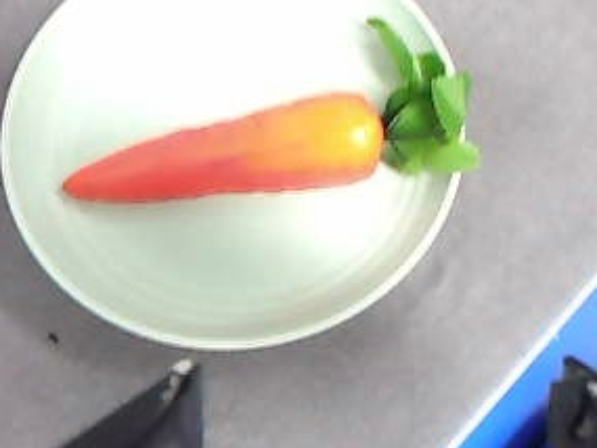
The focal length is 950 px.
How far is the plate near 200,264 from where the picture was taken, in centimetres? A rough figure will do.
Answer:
It's roughly 42 cm from the lens.
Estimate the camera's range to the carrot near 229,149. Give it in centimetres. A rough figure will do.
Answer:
That's 41 cm.
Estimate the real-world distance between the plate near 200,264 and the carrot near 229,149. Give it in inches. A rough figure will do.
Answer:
Just about 2 in.
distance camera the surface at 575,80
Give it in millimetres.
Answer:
Approximately 443 mm.
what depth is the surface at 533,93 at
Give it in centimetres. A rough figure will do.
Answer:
Depth: 44 cm.
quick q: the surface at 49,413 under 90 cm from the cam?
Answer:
Yes.
